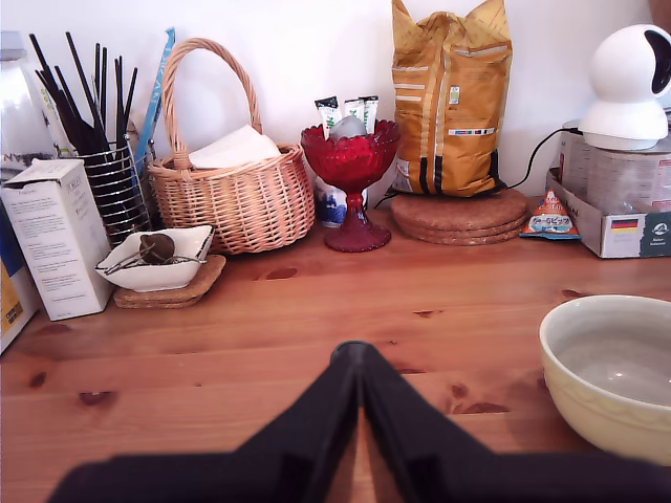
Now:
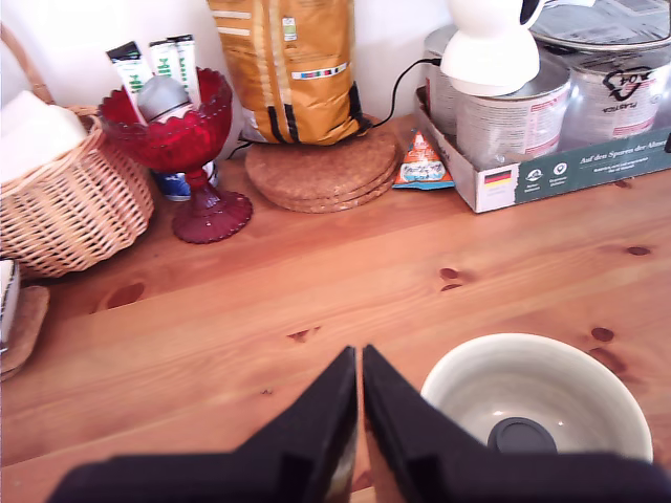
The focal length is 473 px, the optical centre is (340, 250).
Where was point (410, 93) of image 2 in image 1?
[543, 172]
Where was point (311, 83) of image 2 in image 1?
[463, 139]
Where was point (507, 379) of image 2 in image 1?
[626, 345]
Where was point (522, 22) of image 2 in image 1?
[655, 91]
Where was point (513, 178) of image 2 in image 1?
[639, 228]
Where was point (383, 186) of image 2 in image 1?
[511, 232]
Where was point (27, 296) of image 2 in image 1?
[210, 259]
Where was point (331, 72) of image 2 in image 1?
[481, 132]
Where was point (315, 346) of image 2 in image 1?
[437, 321]
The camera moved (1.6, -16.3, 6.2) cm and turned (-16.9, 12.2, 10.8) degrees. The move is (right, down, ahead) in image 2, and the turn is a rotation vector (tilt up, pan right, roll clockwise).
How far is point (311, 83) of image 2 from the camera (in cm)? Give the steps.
In image 1: (463, 139)
Lens distortion: small
Corrected for the turn = (463, 139) rotated by (16.9, -12.2, -10.8) degrees = (329, -32)
Parallax in y = -32 − 83 = -115 px
Pixels from centre = -32 − 250 = -282 px
Depth = (focal length × move down − pixels from centre × move ahead) / parallax = (473 × (-16.3) − (-282) × 6.2) / (-115) = (-7709.9 − (-1748.4)) / (-115) = -5961.5 / (-115) = 51.8 cm
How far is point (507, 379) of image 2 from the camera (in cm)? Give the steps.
In image 1: (626, 345)
Lens distortion: small
Corrected for the turn = (626, 345) rotated by (16.9, -12.2, -10.8) degrees = (501, 161)
Parallax in y = 161 − 379 = -218 px
Pixels from centre = 161 − 250 = -89 px
Depth = (focal length × move down − pixels from centre × move ahead) / parallax = (473 × (-16.3) − (-89) × 6.2) / (-218) = (-7709.9 − (-551.8)) / (-218) = -7158.1 / (-218) = 32.8 cm
